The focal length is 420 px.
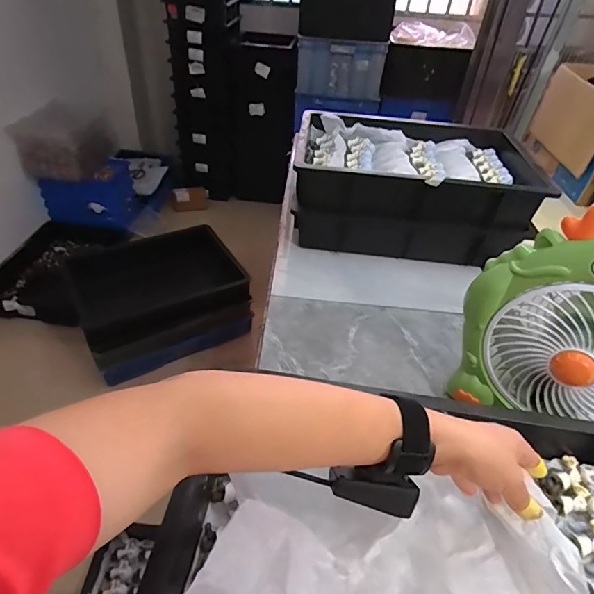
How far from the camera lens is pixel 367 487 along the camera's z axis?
0.33m

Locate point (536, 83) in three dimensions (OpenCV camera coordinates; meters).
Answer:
(0.598, -0.535, 1.071)

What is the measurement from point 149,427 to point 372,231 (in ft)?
1.98

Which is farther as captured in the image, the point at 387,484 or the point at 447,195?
the point at 447,195

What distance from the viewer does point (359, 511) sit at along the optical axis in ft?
1.25

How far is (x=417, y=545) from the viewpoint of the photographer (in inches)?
15.32

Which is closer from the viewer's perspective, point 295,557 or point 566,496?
point 295,557

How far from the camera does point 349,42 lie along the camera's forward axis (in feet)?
6.89

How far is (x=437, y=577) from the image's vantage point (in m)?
0.36

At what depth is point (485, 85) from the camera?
1894 millimetres

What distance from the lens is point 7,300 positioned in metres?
2.38

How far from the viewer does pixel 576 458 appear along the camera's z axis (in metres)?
0.46

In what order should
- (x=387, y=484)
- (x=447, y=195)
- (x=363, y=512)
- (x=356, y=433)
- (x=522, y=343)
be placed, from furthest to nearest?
(x=447, y=195)
(x=522, y=343)
(x=363, y=512)
(x=387, y=484)
(x=356, y=433)

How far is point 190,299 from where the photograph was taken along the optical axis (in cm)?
166.9

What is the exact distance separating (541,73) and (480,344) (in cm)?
89.4

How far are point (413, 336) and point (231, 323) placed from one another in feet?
3.98

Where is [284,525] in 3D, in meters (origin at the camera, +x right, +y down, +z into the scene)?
(-0.010, 0.175, 0.315)

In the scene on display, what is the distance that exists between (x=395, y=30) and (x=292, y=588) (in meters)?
2.45

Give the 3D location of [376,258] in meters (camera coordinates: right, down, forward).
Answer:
(0.154, -0.075, 0.813)

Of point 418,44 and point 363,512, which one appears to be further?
point 418,44

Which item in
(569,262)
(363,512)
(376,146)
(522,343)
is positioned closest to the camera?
(363,512)

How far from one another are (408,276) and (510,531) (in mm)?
475

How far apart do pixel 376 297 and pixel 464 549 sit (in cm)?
44.1
